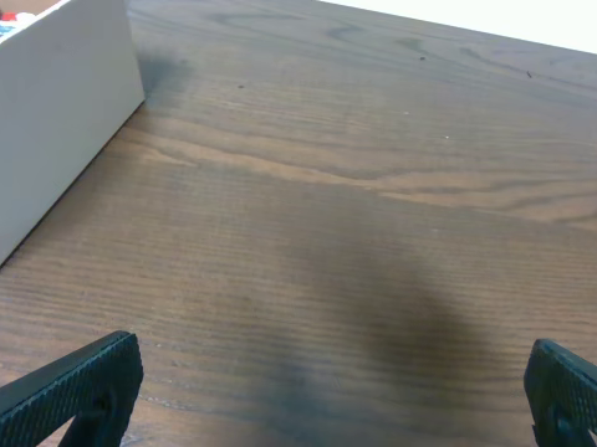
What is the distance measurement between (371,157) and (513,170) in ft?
0.420

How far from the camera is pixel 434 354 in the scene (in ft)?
0.739

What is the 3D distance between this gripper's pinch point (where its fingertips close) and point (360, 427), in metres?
0.125

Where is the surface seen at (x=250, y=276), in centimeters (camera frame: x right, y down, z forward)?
(-2.9, 3.2, 24.9)

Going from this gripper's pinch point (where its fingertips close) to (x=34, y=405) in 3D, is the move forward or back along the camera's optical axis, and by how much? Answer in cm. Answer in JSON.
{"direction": "back", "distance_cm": 2.6}

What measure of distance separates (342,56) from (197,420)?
14.96 inches

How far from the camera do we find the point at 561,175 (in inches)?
13.50

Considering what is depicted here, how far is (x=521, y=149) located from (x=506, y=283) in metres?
0.164

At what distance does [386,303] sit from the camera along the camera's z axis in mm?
244

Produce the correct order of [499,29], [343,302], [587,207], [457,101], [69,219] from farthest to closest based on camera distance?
1. [499,29]
2. [457,101]
3. [587,207]
4. [69,219]
5. [343,302]

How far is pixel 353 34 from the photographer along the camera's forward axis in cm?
47.6

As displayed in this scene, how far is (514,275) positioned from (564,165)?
0.516ft

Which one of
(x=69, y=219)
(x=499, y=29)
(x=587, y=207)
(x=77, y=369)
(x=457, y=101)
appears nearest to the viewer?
(x=77, y=369)

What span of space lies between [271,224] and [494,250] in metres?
0.159

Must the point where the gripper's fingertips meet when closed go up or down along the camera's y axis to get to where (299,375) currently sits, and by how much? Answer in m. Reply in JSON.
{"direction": "down", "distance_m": 0.046}

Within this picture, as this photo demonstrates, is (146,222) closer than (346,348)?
No

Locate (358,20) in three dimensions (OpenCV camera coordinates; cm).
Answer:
(7.7, -25.8, 50.4)

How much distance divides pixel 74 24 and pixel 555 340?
0.347 metres

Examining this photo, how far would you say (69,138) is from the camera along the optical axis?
0.266 m

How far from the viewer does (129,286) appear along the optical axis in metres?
0.238

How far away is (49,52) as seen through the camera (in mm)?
232

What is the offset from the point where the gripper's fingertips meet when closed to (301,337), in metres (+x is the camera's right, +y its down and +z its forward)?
(-0.005, 0.029, 0.131)

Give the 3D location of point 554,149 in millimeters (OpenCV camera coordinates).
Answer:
(245, -71, 367)

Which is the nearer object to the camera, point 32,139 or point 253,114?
point 32,139

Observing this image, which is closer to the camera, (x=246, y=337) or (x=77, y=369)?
(x=77, y=369)

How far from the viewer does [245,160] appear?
31.5 cm

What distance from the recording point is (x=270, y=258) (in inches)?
10.17
